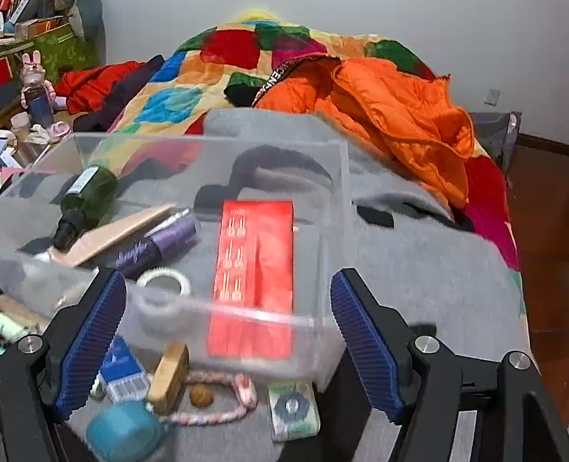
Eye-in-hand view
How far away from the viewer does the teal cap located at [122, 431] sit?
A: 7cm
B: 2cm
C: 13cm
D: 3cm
C: 13cm
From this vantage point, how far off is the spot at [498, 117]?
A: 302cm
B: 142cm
B: 142cm
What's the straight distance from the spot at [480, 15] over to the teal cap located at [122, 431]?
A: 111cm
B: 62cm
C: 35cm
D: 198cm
D: 198cm
